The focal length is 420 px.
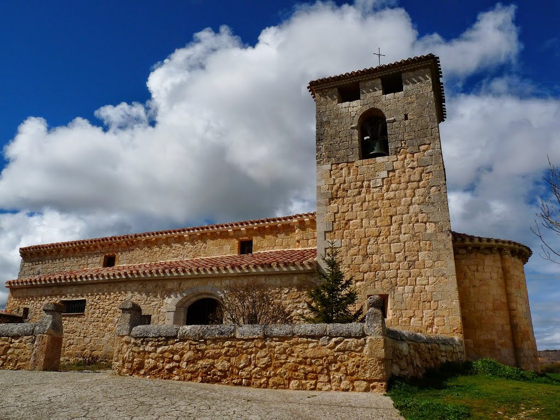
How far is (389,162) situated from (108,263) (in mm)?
12822

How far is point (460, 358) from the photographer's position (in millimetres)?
10141

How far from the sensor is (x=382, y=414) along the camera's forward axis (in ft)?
17.7

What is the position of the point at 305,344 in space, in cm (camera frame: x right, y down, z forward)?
(44, 231, 713)

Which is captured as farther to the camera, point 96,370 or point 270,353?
point 96,370

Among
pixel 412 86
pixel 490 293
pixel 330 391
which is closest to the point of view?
pixel 330 391

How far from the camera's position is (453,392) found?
6832 mm

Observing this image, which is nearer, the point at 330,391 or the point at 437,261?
the point at 330,391

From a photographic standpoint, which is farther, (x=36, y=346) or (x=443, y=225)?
(x=443, y=225)

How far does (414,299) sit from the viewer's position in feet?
36.6

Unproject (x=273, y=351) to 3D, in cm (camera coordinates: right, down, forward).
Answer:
(-12, 246, 726)

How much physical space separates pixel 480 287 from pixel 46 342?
10.8 meters

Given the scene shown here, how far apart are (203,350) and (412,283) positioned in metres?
6.23

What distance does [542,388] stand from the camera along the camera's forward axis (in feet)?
24.3

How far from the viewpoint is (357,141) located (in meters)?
13.3

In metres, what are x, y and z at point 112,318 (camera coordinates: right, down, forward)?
(-5.63, 3.64, 13.99)

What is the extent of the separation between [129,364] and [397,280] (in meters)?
7.10

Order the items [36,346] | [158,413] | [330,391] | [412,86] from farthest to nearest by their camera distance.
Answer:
[412,86] > [36,346] > [330,391] > [158,413]

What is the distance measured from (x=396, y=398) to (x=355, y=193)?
24.1ft

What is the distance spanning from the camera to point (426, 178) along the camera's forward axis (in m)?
12.1

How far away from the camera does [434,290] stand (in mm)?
11039

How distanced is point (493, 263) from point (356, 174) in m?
4.56

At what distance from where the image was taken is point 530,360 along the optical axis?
1077 centimetres
